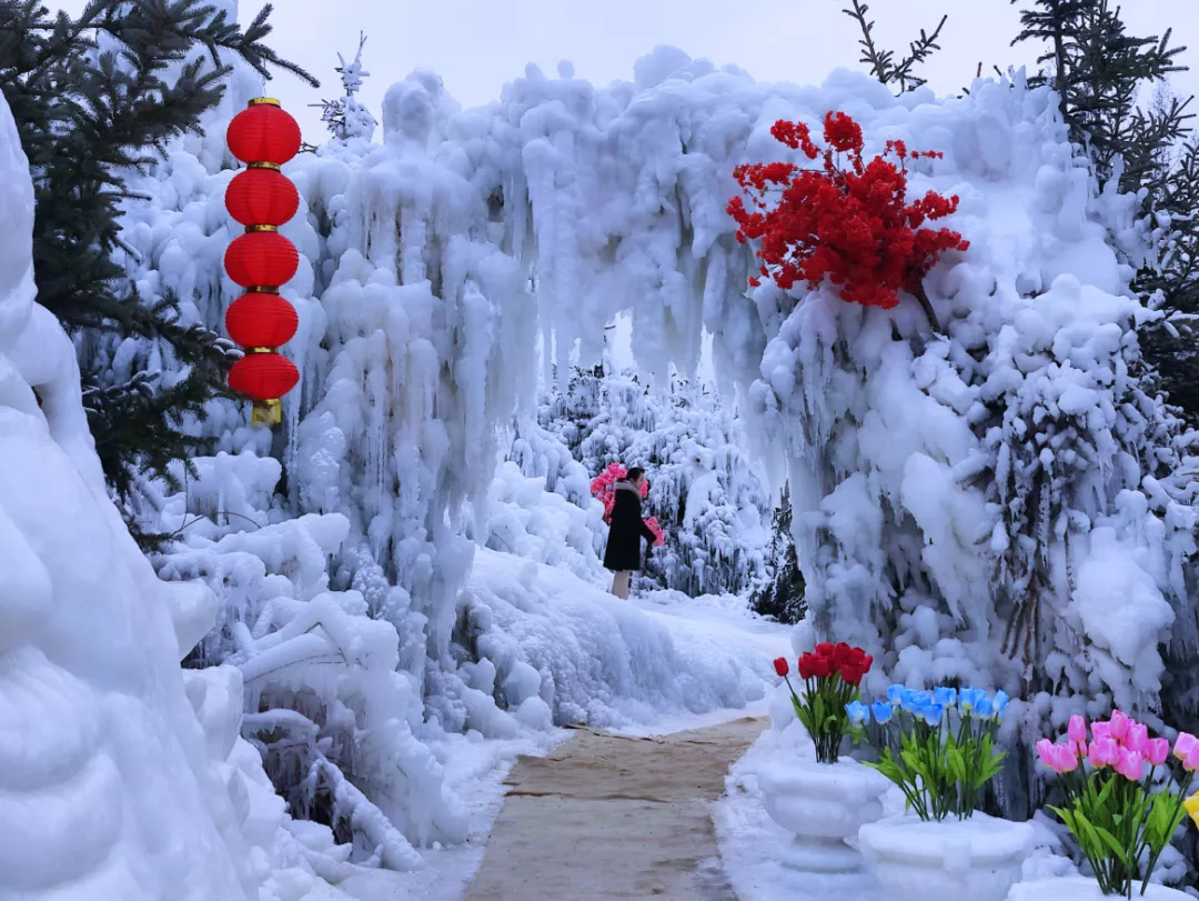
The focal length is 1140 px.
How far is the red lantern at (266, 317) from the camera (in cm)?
490.2
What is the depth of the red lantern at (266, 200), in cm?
497.7
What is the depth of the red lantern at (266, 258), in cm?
496.9
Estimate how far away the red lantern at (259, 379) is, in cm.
484.4
